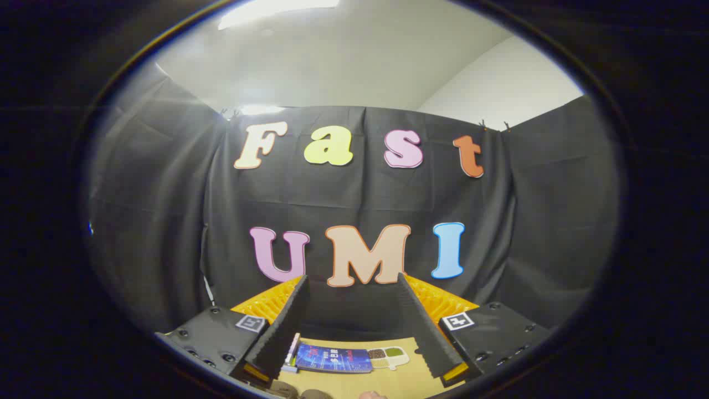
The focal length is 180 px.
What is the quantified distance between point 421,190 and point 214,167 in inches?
42.96

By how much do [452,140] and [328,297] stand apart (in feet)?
3.563

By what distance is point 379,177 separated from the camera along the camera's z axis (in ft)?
2.519

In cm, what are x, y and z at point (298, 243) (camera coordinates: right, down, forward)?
(-26.6, 18.2, 73.9)

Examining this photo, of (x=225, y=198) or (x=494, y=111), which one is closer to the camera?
(x=225, y=198)

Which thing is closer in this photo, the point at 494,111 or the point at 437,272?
the point at 437,272

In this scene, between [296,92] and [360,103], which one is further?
[360,103]

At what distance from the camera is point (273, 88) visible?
6.196 feet

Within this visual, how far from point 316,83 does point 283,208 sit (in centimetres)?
230.4

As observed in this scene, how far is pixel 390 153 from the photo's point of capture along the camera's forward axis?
30.65 inches

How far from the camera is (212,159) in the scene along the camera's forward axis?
73.8 cm

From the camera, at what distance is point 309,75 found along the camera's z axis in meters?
1.745

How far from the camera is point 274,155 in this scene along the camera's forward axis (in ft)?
2.572

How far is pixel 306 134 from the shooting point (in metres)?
0.805

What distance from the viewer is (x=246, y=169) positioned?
0.768m

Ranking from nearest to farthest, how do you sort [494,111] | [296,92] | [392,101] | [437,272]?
[437,272], [494,111], [296,92], [392,101]

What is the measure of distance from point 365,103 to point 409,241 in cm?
257.6

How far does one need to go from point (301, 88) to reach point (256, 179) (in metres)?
2.198

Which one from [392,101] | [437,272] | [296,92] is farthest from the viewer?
[392,101]

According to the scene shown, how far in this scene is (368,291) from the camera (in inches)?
28.67

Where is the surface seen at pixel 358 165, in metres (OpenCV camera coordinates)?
(-0.005, -0.206, 0.770)

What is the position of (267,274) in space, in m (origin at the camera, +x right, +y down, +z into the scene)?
(-0.435, 0.362, 0.722)

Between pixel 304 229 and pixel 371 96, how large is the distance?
8.198ft
